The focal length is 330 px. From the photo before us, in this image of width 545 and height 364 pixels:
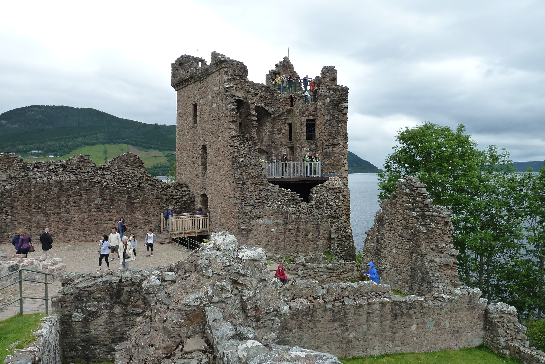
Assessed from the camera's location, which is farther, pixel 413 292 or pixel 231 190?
pixel 231 190

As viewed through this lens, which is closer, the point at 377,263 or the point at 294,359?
the point at 294,359

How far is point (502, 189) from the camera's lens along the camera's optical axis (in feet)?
76.4

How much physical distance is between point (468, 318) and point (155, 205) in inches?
657

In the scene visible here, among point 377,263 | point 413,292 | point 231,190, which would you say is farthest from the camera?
point 231,190

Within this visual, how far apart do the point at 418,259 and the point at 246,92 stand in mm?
11990

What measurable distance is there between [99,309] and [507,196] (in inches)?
943

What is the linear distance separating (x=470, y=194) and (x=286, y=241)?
13667 mm

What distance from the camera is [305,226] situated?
60.9ft

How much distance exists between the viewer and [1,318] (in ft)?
23.1

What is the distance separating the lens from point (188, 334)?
4730 millimetres

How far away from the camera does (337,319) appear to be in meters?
7.97

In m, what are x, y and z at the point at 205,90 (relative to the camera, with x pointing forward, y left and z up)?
(19.39, 3.94, 5.41)

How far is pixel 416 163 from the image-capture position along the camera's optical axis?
25.4 meters

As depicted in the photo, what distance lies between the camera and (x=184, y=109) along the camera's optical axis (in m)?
22.1

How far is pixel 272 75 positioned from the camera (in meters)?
25.6

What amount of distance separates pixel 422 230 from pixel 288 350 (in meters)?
8.90

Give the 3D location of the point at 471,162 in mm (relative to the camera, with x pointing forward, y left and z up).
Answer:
(21875, -13274, 1300)

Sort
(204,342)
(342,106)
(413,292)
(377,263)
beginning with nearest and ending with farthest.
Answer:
(204,342) → (413,292) → (377,263) → (342,106)

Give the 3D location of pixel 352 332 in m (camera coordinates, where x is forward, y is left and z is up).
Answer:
(8.16, -1.98, -3.75)

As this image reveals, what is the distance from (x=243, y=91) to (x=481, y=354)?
15034mm

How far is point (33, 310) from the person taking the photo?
301 inches
